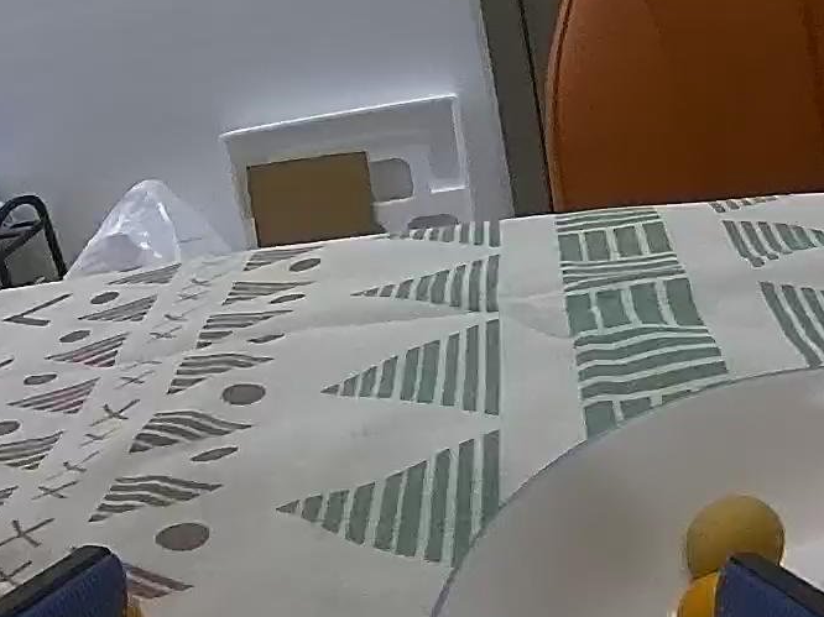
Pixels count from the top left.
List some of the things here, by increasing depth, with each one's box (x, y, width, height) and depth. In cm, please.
clear plastic bag: [68, 179, 162, 98]; 167.2 cm
brown cardboard piece: [246, 152, 134, 94]; 175.5 cm

